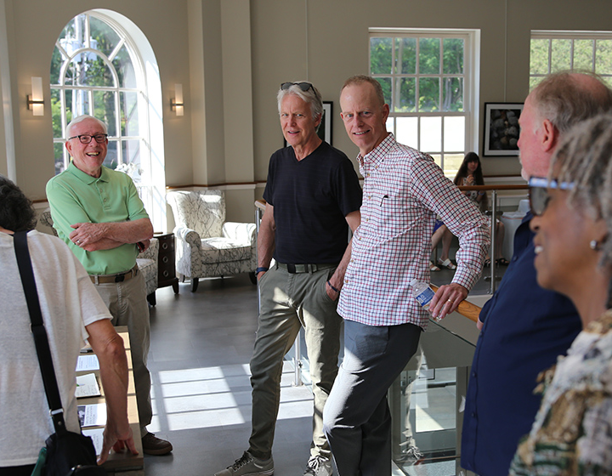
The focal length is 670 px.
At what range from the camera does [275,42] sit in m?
8.78

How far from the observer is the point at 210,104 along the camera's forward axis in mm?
8402

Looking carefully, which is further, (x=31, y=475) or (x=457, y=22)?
(x=457, y=22)

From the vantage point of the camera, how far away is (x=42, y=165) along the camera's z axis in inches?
284

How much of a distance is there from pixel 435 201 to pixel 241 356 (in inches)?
126

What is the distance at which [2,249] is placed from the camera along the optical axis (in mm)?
1530

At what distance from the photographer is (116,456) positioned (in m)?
1.89

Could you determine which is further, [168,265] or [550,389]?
[168,265]

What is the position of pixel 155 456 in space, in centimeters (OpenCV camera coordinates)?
(-74, 109, 330)

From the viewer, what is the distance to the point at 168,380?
449 cm

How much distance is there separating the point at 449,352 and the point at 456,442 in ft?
1.04

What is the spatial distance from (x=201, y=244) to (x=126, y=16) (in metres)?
2.83

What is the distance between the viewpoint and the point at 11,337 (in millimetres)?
1501

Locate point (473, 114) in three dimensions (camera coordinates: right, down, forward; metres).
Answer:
(2.40, -1.78, 9.54)

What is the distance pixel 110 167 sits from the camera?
8.10m

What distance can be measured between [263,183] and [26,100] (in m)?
3.11

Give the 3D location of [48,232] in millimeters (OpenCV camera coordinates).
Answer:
(-2641, -56, 6882)

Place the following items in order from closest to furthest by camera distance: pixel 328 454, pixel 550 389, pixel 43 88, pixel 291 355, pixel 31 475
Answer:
1. pixel 550 389
2. pixel 31 475
3. pixel 328 454
4. pixel 291 355
5. pixel 43 88

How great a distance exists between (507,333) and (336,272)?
4.73ft

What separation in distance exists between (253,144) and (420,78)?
261 cm

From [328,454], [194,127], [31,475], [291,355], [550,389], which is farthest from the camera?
[194,127]

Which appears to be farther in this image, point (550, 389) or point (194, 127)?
point (194, 127)

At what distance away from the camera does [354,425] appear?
2.34 m
